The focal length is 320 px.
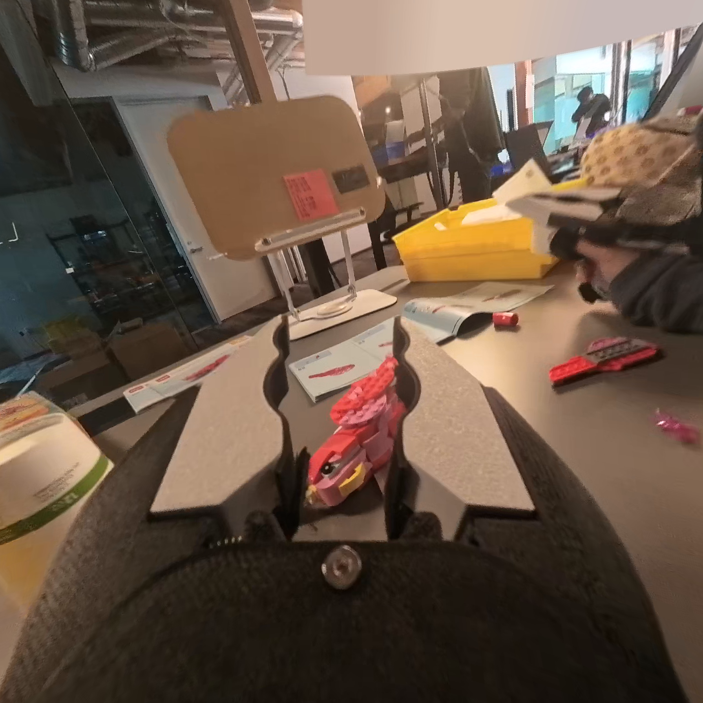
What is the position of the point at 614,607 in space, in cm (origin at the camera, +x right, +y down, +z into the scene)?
(4.1, 4.0, 5.0)

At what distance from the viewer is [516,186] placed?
2.004 feet

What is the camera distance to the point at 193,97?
347.3 cm

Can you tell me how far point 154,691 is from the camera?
0.125ft

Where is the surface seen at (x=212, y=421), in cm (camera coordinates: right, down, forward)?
(-3.6, 1.8, 8.0)

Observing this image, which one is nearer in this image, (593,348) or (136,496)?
(136,496)

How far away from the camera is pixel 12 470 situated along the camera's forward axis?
16.4cm

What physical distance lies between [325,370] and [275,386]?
31.2 cm

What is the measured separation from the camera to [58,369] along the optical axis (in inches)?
93.87

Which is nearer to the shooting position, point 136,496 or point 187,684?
point 187,684

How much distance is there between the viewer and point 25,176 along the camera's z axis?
3.411m

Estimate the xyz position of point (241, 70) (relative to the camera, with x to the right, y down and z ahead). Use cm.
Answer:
(-92.3, -235.2, 262.7)

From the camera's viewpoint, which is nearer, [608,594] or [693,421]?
[608,594]

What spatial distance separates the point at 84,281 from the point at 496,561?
521.3cm

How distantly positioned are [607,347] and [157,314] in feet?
15.148

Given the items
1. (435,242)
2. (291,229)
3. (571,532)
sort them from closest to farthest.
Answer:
(571,532)
(291,229)
(435,242)

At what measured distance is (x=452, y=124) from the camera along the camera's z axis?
2284 mm

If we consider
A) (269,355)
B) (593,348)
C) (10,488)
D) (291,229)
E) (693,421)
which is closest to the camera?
(269,355)

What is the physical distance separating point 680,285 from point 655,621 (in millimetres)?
351

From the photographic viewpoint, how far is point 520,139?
210.0 centimetres

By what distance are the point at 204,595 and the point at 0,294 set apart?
5.344m

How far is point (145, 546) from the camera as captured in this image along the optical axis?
0.181 ft

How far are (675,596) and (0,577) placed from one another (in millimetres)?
335
